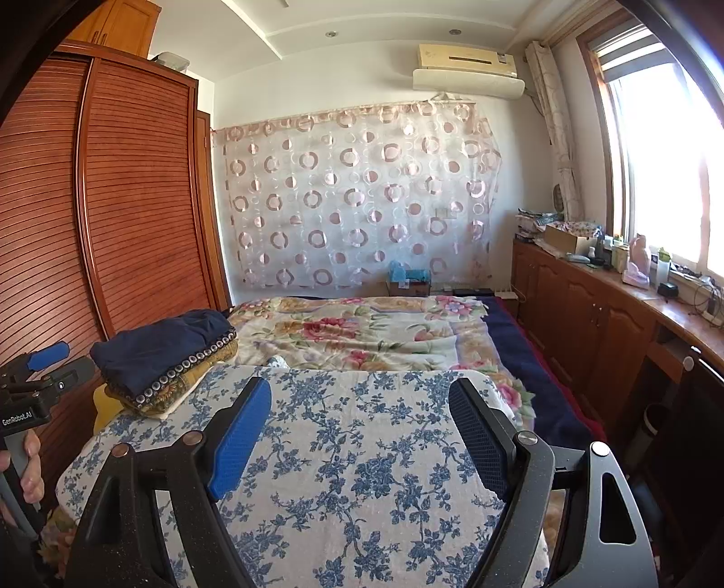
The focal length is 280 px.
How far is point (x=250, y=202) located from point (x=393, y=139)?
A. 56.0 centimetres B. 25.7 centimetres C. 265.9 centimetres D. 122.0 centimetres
D
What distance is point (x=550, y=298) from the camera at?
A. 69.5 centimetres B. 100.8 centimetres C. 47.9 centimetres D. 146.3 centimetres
D
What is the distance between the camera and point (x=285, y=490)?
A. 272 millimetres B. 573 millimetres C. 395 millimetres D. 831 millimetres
A
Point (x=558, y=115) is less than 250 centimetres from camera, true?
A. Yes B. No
A
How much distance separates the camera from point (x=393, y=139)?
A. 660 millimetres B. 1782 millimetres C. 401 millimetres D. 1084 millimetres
B
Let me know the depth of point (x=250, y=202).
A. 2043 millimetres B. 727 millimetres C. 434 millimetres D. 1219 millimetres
A
